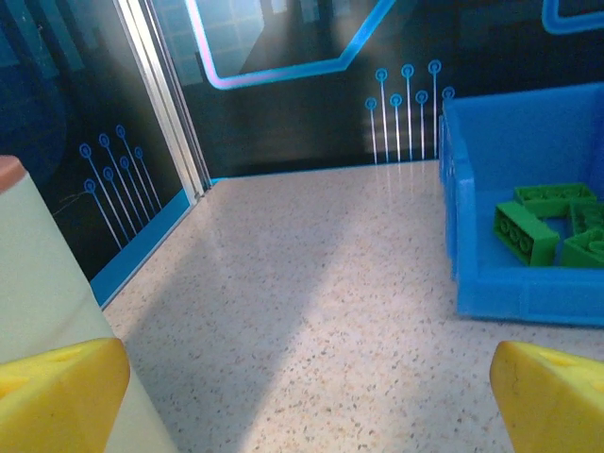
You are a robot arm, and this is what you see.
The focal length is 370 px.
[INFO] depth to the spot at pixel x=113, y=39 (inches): 19.9
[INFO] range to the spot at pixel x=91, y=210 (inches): 18.1
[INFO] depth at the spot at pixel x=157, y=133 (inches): 23.3
